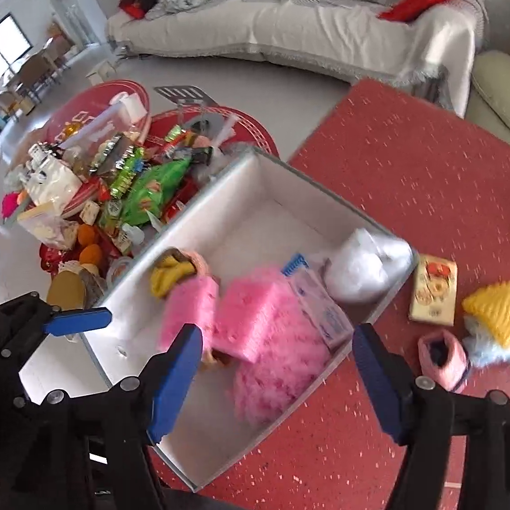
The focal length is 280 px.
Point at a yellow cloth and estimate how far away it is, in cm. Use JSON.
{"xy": [169, 275], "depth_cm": 25.5}
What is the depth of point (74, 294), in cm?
39.2
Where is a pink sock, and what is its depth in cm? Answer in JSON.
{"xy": [442, 358], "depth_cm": 21.7}
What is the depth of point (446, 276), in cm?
27.3
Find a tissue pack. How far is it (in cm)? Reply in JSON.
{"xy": [321, 307], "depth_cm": 24.8}
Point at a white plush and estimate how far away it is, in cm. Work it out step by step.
Pixel: (359, 271)
Edges: (342, 243), (389, 289)
Apparent size = sqrt((389 - 342)^2 + (289 - 243)^2) = 66 px
Real size: about 5.5 cm
Depth = focal length * real size / apparent size = 280 * 5.5 / 66 = 23.3 cm
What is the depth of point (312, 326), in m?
0.245
